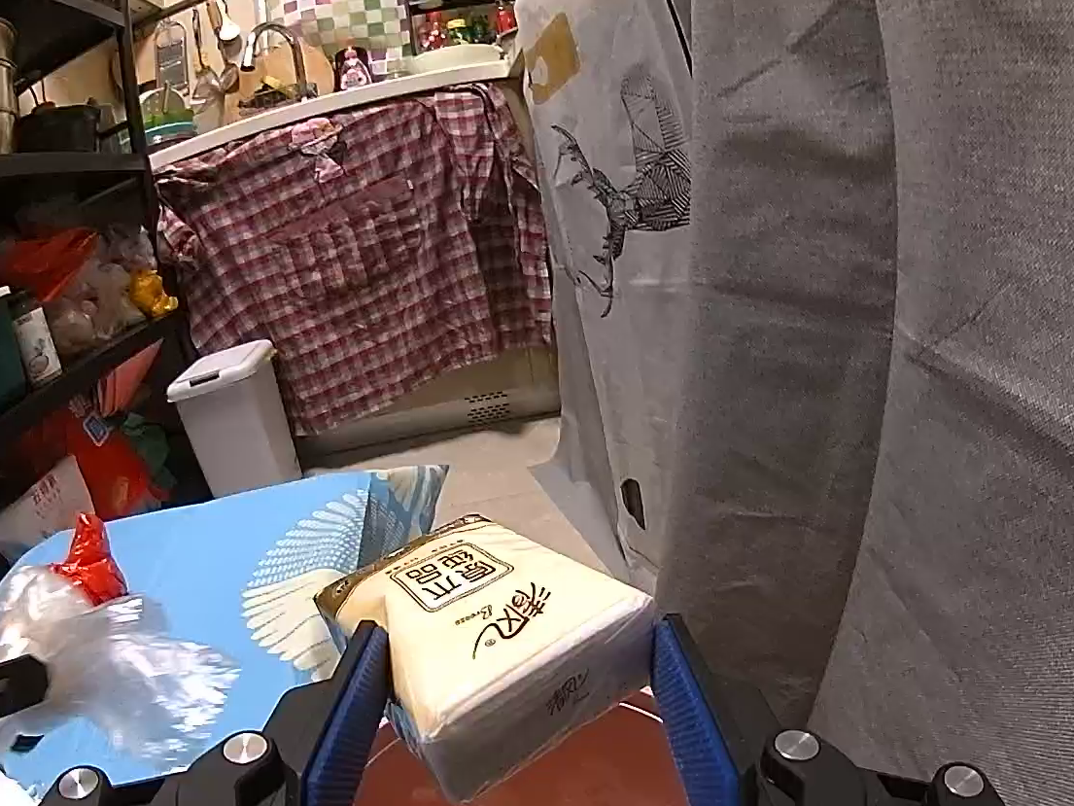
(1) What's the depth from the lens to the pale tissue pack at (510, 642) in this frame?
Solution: ~110 mm
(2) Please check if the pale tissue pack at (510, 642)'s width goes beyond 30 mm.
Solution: yep
